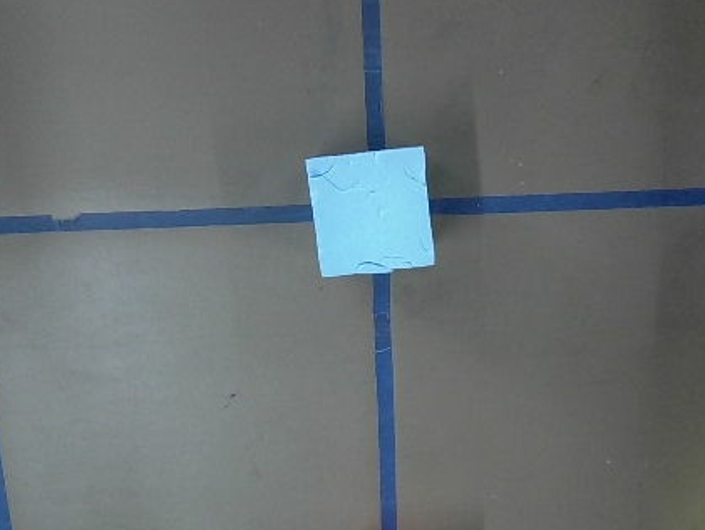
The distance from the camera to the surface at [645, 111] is 440 millimetres.
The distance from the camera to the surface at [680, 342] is 462 millimetres.
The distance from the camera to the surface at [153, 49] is 441 millimetres.
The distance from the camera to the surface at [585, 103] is 440 millimetres.
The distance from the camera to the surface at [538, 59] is 437 millimetres.
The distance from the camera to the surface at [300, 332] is 466 millimetres.
